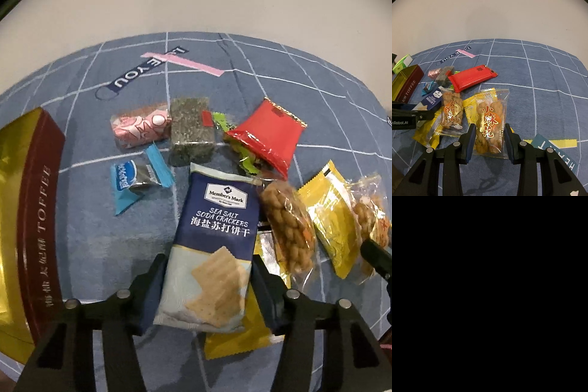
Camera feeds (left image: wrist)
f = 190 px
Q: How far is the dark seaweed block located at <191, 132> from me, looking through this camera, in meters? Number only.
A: 0.14
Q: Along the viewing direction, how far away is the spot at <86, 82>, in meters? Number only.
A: 0.19
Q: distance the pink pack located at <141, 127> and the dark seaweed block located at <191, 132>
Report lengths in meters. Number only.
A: 0.04
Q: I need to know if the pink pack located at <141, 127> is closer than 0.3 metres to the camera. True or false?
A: true
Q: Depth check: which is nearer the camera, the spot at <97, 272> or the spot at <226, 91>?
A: spot at <97, 272>
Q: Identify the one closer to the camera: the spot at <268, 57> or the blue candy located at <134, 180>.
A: blue candy located at <134, 180>
